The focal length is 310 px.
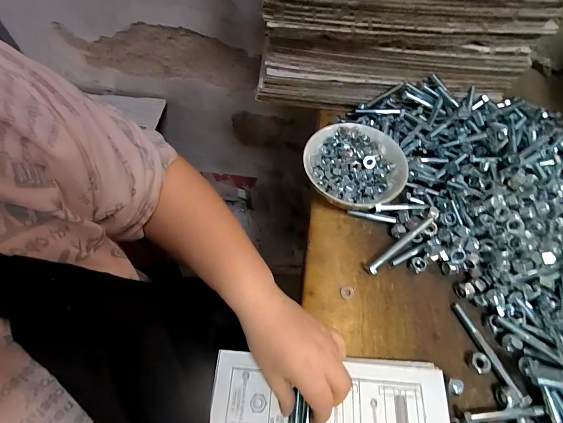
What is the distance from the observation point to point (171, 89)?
33.38 inches

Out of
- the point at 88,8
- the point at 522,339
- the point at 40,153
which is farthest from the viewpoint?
the point at 88,8

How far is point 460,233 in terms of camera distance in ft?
1.26

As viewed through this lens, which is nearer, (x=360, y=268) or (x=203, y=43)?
(x=360, y=268)

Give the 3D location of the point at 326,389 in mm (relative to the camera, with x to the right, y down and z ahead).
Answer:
(38, 149, 258)

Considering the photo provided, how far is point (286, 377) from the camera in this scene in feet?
0.87

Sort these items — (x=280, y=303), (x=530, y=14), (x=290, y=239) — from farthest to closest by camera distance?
1. (x=290, y=239)
2. (x=530, y=14)
3. (x=280, y=303)

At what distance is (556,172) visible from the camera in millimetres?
405

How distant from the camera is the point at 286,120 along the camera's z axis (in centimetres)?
90.5

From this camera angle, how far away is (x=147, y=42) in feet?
2.46

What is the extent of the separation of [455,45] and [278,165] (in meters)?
0.67

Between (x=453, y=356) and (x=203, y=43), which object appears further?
(x=203, y=43)

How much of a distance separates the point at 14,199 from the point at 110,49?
2.654ft

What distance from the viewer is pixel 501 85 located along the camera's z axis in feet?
1.59

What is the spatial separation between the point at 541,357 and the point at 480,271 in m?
0.10

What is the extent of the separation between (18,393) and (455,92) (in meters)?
0.61

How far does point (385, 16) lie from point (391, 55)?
0.06 metres

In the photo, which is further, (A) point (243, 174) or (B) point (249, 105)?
(A) point (243, 174)

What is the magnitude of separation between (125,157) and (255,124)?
725 mm

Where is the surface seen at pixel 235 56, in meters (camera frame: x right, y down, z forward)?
(-0.112, -0.376, 0.752)

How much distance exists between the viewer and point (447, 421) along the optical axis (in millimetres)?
295

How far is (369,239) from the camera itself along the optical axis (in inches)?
16.16

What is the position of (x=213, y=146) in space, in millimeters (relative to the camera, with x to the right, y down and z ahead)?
(-230, -219, 1038)
